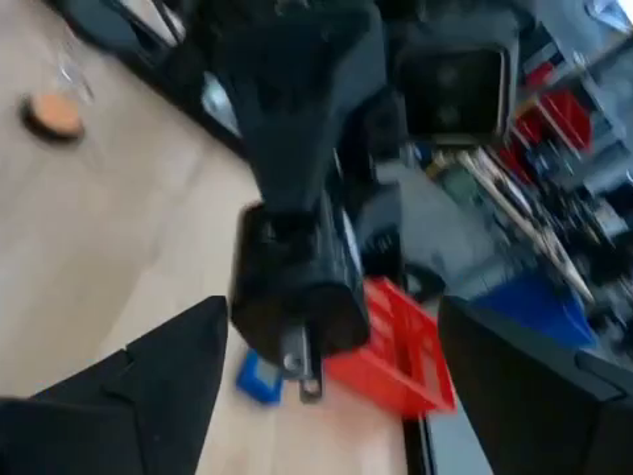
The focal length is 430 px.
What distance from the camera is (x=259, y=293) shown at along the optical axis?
0.364ft

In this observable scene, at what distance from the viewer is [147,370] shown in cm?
6.5

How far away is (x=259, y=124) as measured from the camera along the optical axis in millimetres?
138

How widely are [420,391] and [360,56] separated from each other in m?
0.32

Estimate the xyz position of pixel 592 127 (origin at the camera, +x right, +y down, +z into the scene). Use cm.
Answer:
(241.7, -96.6, 387.5)

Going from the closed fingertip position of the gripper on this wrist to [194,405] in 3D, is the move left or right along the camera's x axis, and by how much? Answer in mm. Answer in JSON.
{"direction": "left", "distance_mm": 27}

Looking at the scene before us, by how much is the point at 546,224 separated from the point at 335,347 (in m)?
2.71

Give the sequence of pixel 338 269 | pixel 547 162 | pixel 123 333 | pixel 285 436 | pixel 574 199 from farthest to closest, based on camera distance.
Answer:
pixel 547 162
pixel 574 199
pixel 285 436
pixel 123 333
pixel 338 269

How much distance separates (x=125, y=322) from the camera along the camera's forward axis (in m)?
0.27

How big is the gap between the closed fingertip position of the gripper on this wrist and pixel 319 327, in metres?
0.01

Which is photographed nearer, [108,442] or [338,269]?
[108,442]

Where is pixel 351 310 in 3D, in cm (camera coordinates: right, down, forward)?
(0.9, 2.0, 11.6)

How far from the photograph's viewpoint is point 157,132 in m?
0.40

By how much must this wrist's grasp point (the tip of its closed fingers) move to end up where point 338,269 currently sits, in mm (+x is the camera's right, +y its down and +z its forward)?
(1, -10, 2)

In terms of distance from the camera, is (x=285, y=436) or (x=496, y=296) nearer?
(x=285, y=436)

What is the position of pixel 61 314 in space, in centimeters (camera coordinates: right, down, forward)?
(-15.3, 4.6, 24.6)

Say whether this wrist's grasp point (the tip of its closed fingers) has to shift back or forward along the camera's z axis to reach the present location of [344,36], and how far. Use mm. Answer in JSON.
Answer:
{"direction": "forward", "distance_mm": 31}

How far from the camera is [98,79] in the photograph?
0.39 metres

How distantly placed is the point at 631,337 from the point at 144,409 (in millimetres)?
5972

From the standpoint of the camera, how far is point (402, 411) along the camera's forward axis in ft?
1.37

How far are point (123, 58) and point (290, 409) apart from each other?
374 millimetres

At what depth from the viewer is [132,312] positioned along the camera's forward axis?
0.28 meters

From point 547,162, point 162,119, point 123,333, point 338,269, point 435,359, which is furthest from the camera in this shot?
point 547,162

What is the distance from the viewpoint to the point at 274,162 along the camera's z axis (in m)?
0.13

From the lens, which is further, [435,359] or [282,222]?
[435,359]

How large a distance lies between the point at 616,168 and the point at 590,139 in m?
0.36

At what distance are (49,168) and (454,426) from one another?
0.48 meters
